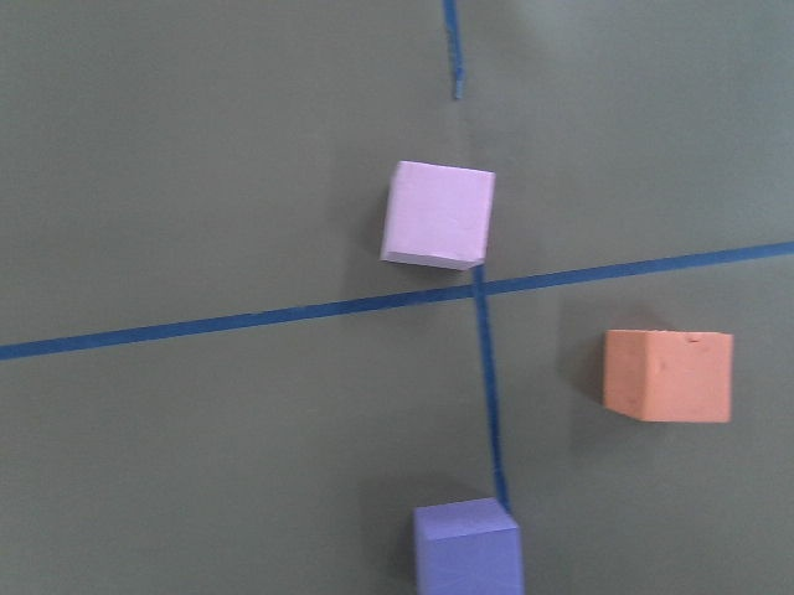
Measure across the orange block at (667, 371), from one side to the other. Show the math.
Physical size ≈ 6.0 cm
Edge pixels: (665, 422), (669, 332)
Size in the image = √((669 − 665)² + (422 − 332)²) = 90 px
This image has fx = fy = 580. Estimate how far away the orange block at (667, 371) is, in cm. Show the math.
Depth = focal length × physical size / size in the image = 580 × 6.0 / 90 = 38.7 cm
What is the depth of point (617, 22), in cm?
44.8
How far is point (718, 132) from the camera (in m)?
0.454
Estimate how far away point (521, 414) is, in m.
0.431
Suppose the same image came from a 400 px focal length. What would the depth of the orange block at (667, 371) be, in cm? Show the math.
Depth = focal length × physical size / size in the image = 400 × 6.0 / 90 = 26.7 cm
